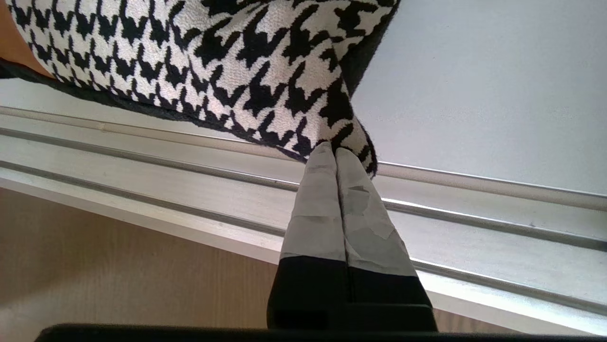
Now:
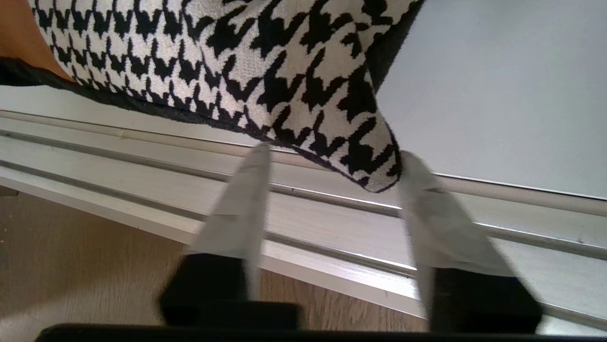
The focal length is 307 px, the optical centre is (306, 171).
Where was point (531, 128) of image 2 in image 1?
[494, 124]
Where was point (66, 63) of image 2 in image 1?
[46, 61]
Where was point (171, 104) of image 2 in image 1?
[158, 104]
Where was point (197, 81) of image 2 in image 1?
[184, 85]
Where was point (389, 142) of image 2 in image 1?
[365, 143]
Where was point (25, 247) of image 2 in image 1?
[2, 241]
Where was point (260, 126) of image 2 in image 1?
[246, 129]
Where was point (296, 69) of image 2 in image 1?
[279, 78]
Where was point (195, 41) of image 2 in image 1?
[183, 49]
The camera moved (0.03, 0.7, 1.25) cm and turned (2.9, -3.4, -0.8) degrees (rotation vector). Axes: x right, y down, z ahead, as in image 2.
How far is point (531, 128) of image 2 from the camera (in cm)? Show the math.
Match in image 1: (494, 124)
Lens distortion: small
Corrected for the turn = (494, 124) rotated by (-2.9, 3.4, 0.8) degrees = (519, 141)
Shift in y = 141 - 128 = 13 px
Pixels from centre = 141 - 171 = -30 px
Depth = (focal length * move down - pixels from centre * move ahead) / shift = (307 * 0.7 - (-30) * 1.25) / 13 = (214.9 - (-37.5)) / 13 = 252.4 / 13 = 19.4 cm
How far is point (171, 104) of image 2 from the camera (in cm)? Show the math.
Match in image 1: (158, 104)
Lens distortion: small
Corrected for the turn = (158, 104) rotated by (-2.9, 3.4, 0.8) degrees = (182, 120)
Shift in y = 120 - 104 = 16 px
Pixels from centre = 120 - 171 = -51 px
Depth = (focal length * move down - pixels from centre * move ahead) / shift = (307 * 0.7 - (-51) * 1.25) / 16 = (214.9 - (-63.75)) / 16 = 278.65 / 16 = 17.4 cm
